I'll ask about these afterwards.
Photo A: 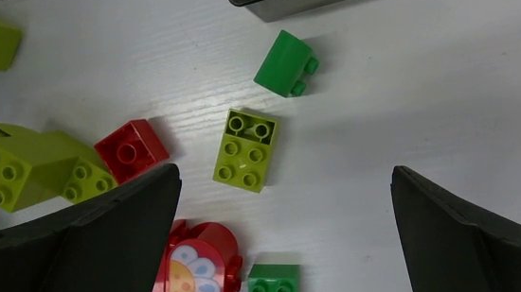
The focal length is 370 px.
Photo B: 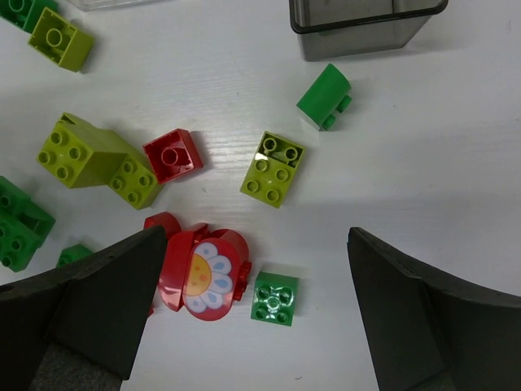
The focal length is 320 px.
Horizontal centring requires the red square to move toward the right.
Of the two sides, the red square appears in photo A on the left.
